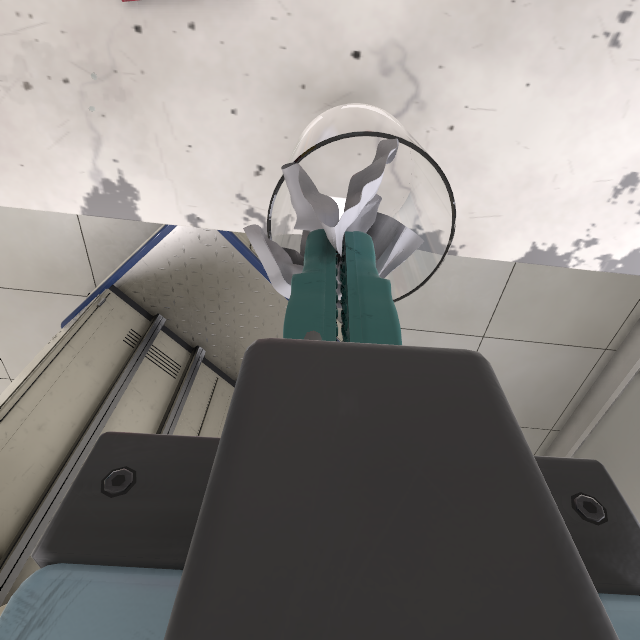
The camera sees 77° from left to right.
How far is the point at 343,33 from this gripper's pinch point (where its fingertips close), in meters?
0.16

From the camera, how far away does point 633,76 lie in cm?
24.9

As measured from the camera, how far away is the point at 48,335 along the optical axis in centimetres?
136.3

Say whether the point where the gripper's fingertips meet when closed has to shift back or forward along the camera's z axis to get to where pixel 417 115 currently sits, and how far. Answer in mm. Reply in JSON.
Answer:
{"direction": "forward", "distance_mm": 100}

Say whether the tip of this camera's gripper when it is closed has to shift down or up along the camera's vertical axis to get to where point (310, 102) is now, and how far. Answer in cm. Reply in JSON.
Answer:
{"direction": "up", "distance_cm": 11.3}

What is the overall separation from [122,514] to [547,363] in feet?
5.06

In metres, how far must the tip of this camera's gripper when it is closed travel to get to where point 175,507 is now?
0.13

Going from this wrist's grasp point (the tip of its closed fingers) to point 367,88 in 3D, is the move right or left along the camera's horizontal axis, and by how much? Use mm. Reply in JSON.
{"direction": "right", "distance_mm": 23}

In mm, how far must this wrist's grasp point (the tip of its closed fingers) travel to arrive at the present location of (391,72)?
156

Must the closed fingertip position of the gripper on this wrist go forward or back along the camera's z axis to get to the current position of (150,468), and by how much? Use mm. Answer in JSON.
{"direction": "back", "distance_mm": 106}

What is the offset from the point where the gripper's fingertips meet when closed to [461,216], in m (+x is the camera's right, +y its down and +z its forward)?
(0.099, -0.049, 0.139)

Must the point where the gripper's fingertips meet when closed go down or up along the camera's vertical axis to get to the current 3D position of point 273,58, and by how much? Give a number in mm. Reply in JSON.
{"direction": "up", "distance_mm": 132}

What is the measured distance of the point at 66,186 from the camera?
0.30m

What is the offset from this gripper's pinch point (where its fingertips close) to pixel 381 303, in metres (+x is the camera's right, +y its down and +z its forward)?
(0.010, 0.024, -0.048)

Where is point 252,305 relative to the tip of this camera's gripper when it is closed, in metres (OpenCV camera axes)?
(-0.187, -0.009, 0.906)

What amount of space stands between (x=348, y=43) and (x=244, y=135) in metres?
0.09

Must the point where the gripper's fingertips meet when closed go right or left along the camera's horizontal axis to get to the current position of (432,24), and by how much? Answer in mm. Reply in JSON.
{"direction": "right", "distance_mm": 58}

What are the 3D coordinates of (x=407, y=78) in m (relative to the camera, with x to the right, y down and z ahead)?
(0.055, -0.152, 0.254)

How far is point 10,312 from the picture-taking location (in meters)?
1.31
